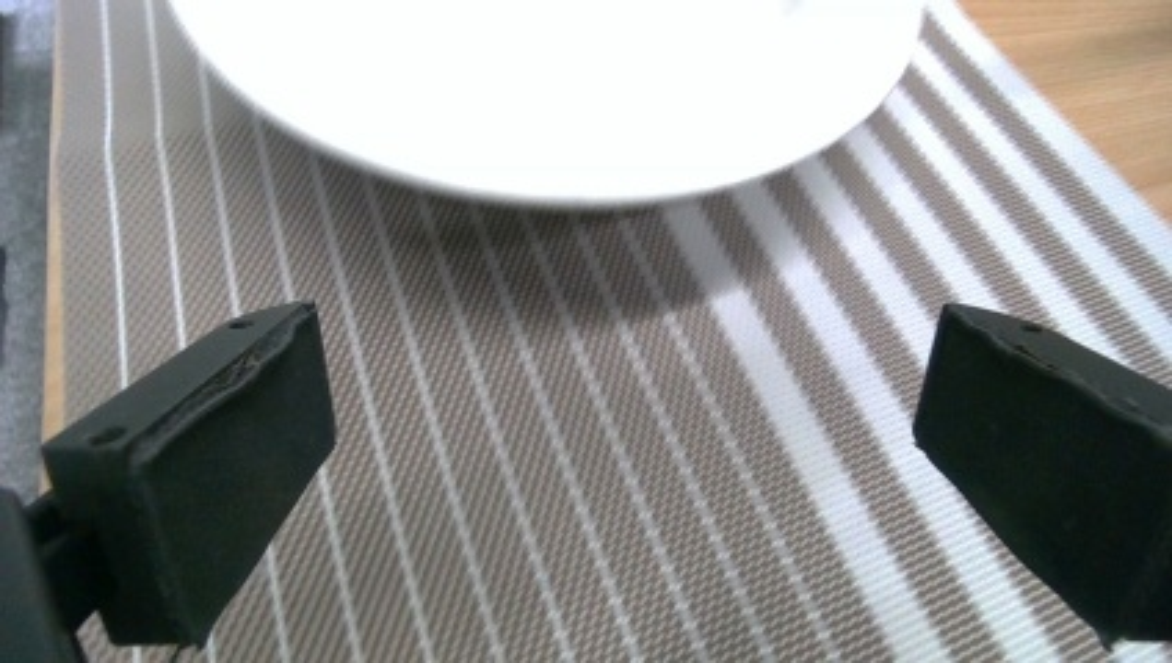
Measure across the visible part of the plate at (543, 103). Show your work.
Real size ≈ 14.3 cm
Opposite edges: (252, 103), (877, 103)
Size in pixels = 877 − 252 = 625 px
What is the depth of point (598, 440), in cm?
13.9
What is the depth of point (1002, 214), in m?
0.180
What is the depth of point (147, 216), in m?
0.155
